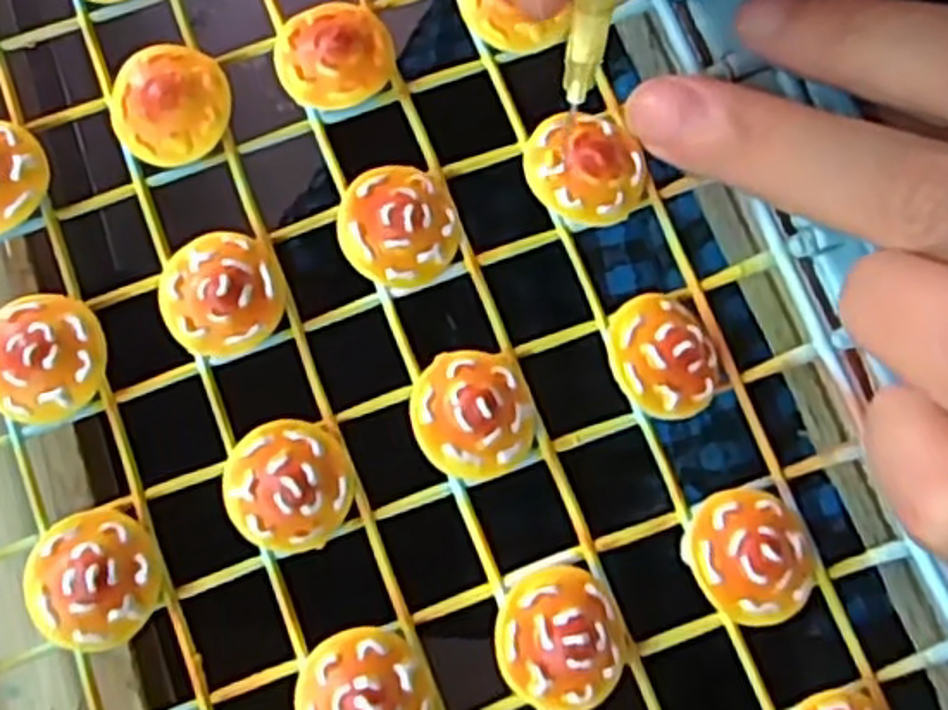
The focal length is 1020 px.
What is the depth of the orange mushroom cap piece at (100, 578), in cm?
15.4
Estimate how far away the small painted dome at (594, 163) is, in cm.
16.6
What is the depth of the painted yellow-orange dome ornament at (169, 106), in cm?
17.1
